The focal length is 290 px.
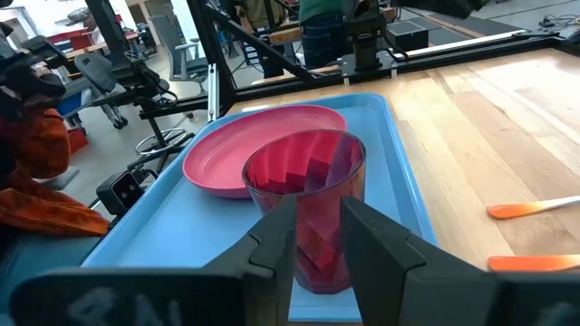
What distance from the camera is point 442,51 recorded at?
0.697 m

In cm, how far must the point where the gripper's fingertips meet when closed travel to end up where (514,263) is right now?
21.0

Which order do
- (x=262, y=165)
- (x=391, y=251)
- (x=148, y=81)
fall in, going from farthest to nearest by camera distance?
(x=148, y=81)
(x=262, y=165)
(x=391, y=251)

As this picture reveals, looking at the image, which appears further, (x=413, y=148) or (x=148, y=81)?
(x=148, y=81)

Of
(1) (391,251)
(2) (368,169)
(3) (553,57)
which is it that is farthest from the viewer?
(3) (553,57)

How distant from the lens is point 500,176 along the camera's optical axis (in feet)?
1.084

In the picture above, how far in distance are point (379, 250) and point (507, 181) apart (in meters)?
0.330

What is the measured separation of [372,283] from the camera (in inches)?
3.00

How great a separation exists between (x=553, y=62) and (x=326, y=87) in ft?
1.445

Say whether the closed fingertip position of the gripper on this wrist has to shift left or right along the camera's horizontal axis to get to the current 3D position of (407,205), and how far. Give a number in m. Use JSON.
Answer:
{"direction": "right", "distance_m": 0.106}

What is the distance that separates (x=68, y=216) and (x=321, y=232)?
1.299ft

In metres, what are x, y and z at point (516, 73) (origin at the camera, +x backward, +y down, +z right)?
(-0.546, -0.165, 0.420)

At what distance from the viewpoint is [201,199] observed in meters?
0.417

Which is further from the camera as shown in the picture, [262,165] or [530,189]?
[530,189]

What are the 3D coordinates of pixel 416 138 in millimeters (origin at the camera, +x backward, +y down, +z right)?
(-431, -35, 183)

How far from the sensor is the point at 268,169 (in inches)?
9.38

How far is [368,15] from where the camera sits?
63.1 cm

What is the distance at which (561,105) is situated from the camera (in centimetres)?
42.8

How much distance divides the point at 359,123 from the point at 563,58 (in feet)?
1.399

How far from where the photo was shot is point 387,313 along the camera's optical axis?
2.70 inches

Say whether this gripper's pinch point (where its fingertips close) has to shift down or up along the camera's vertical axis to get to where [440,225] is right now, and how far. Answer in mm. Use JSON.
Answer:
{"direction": "down", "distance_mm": 43}

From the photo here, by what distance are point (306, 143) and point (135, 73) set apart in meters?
0.745

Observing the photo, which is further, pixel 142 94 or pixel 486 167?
pixel 142 94

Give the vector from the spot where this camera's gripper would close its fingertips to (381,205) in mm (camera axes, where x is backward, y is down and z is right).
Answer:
(-216, 29, 90)

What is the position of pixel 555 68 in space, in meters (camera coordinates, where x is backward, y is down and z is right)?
(-0.530, -0.169, 0.479)

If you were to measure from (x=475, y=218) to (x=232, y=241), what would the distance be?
250 mm

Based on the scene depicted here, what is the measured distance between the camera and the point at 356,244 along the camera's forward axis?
0.286ft
